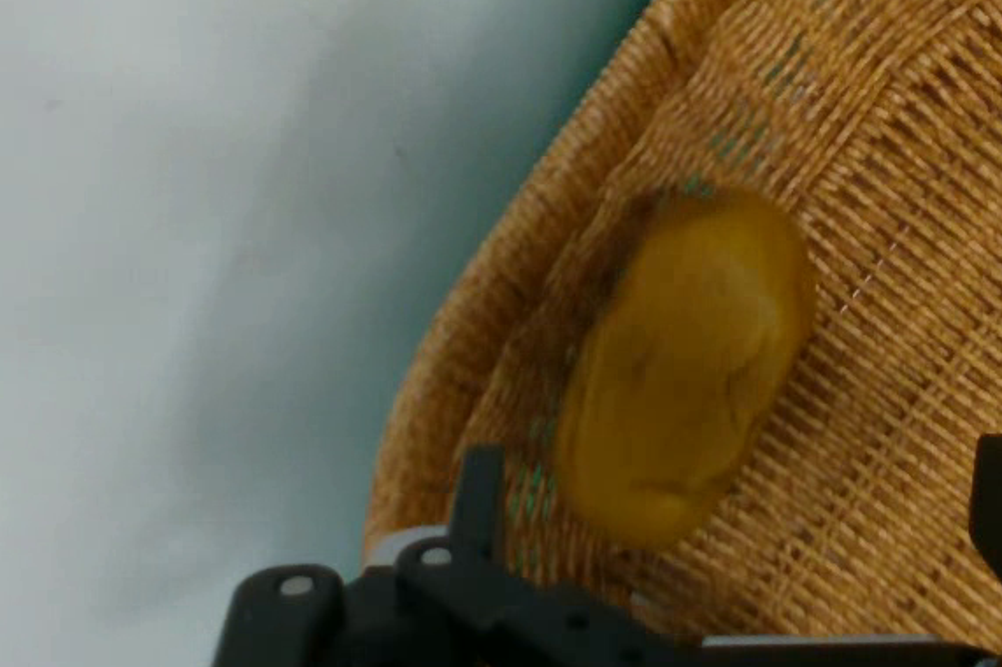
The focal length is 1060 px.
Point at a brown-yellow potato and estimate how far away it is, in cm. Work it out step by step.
Position in the image: (687, 362)
Edge pixels: (592, 533), (771, 203)
Size in pixels = sqrt((771 - 592)**2 + (533 - 203)**2) = 375 px
True size ~ 9.1 cm
Depth = focal length * true size / size in pixels = 1060 * 9.1 / 375 = 25.7 cm
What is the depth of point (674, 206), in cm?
25.9
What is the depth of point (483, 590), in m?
0.129
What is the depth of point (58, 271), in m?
0.360
